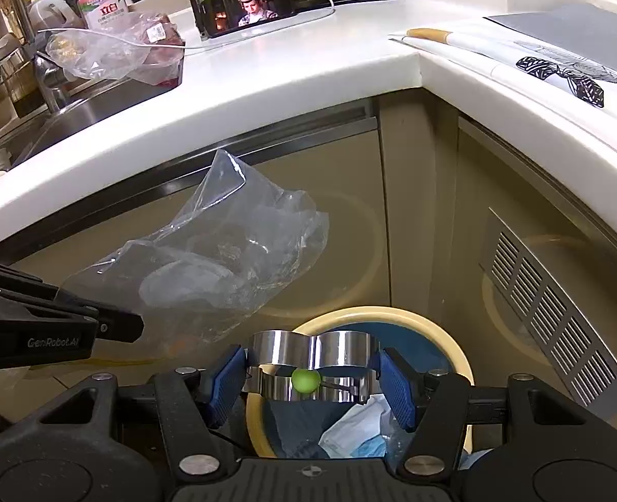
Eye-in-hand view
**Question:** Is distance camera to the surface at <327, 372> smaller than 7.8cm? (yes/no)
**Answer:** no

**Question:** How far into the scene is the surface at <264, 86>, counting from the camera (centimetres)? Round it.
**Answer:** 32cm

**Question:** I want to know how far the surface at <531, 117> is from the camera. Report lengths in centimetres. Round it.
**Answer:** 21cm

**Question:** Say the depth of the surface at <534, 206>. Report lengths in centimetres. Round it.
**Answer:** 27cm

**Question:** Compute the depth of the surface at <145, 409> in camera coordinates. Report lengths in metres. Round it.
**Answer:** 0.08m

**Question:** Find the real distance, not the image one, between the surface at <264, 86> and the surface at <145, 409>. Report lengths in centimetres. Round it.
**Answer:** 30cm

